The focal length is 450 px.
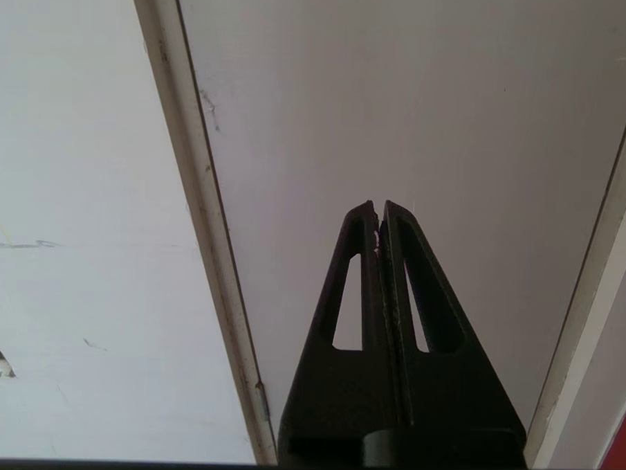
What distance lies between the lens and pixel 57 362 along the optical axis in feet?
2.718

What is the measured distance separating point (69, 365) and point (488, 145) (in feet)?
2.591

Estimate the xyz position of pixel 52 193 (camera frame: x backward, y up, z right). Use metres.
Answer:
(-0.622, 0.055, -0.347)

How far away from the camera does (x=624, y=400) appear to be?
0.712m

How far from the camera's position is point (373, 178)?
58.6 centimetres

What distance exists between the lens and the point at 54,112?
55.5 centimetres

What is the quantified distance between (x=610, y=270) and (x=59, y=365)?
919 millimetres

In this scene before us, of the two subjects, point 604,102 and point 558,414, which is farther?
point 558,414

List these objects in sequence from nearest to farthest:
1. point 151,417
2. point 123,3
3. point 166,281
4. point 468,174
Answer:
1. point 123,3
2. point 468,174
3. point 166,281
4. point 151,417

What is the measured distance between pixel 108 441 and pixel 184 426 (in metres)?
0.191

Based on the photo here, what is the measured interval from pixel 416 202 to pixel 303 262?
0.625 ft

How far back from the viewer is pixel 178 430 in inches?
35.89

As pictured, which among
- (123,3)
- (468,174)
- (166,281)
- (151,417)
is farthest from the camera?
(151,417)

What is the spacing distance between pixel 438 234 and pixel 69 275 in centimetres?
55.2

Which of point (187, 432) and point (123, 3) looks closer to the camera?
point (123, 3)

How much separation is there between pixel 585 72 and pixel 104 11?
20.66 inches

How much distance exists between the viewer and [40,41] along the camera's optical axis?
0.510 metres

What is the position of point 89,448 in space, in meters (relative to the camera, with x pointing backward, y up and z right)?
(-0.985, -0.457, -0.475)

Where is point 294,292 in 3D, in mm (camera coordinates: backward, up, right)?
(-711, -90, -27)

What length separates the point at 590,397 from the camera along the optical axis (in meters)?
0.721

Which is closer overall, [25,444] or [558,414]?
[558,414]

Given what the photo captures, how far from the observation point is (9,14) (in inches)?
19.62

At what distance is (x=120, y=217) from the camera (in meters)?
0.631
